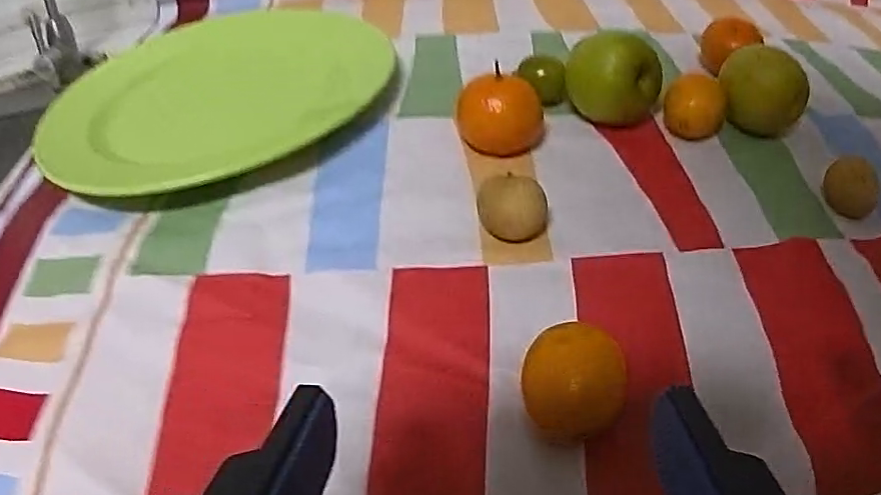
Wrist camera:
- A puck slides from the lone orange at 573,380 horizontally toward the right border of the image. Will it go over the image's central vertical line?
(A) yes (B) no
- (B) no
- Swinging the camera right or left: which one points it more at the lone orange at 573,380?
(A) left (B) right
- (B) right
